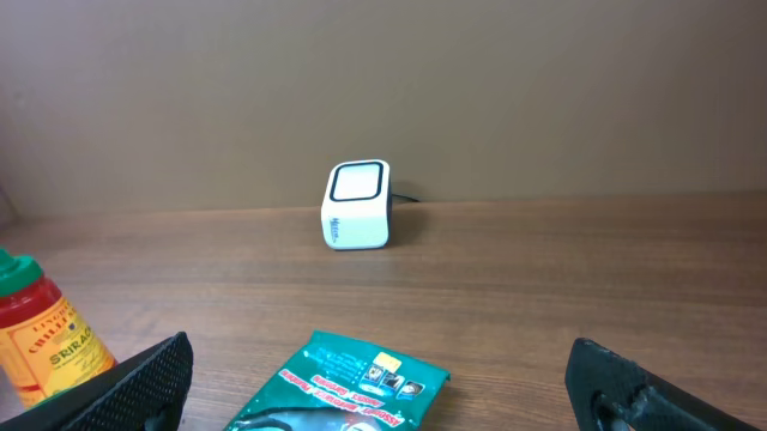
1. Would the green pouch have to shift right in the image to move horizontally toward the bottle located at (54,354)?
no
2. If the green pouch is struck on the side facing away from the bottle located at (54,354), which way does it get knocked from the camera's view, right or left?
left
